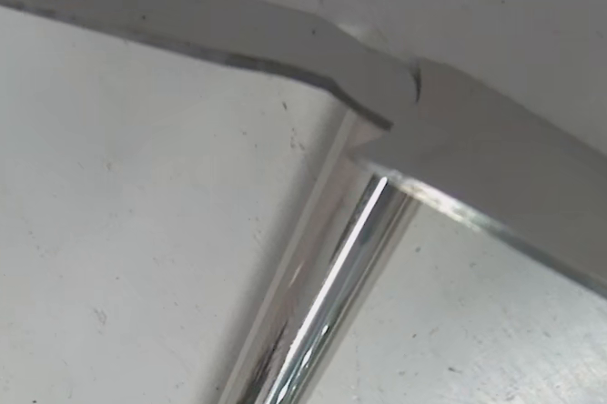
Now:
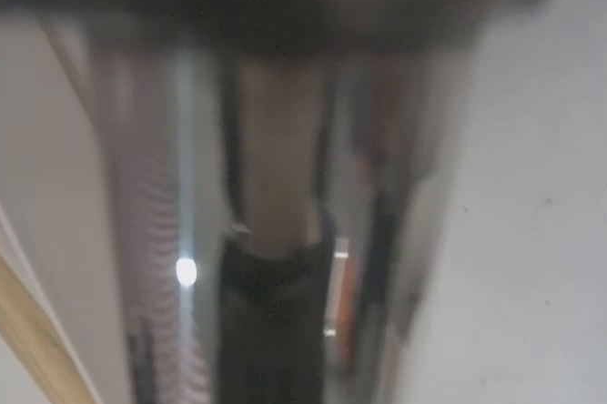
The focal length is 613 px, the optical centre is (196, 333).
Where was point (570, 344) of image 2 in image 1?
[163, 98]
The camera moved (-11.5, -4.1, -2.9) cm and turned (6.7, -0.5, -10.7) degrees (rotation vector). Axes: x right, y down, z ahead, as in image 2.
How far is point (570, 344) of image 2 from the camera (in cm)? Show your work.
Same point in image 1: (163, 98)
Lens distortion: small, but non-square pixels can throw off triangulation
Depth ≈ 19.2 cm
